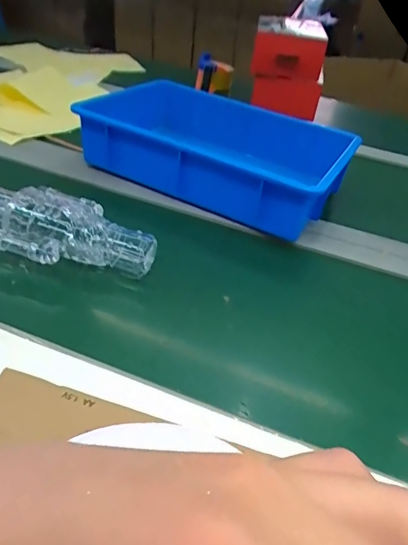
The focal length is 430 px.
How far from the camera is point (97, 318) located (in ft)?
1.761

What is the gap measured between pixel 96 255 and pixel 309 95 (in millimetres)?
645

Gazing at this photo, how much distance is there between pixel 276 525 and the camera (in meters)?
0.092

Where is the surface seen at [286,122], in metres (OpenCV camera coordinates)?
(0.157, -0.286, 0.818)

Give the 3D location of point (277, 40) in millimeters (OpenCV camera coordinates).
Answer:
(151, -473, 873)

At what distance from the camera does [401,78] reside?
6.011ft

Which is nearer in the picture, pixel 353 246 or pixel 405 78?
pixel 353 246

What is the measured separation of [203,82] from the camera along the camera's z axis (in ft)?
3.368

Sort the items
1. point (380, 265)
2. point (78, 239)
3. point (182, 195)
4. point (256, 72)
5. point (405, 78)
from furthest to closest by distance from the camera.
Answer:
point (405, 78) → point (256, 72) → point (182, 195) → point (380, 265) → point (78, 239)

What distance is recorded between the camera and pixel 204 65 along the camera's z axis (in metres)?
1.000

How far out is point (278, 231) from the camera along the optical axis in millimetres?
606

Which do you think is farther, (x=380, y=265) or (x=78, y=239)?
(x=380, y=265)

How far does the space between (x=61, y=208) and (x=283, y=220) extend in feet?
0.968

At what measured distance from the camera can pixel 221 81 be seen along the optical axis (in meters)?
1.060

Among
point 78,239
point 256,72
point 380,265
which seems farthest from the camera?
point 256,72

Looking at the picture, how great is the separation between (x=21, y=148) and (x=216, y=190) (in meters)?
0.365

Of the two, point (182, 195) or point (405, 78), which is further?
point (405, 78)

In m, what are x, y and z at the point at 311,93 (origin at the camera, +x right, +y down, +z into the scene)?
(0.233, -0.386, 0.925)

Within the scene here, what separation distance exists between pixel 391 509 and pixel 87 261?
472mm

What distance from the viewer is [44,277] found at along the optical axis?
537 millimetres

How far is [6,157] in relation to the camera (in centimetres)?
74.9

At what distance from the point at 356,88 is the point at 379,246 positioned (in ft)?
5.178

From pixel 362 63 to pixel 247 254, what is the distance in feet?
5.517
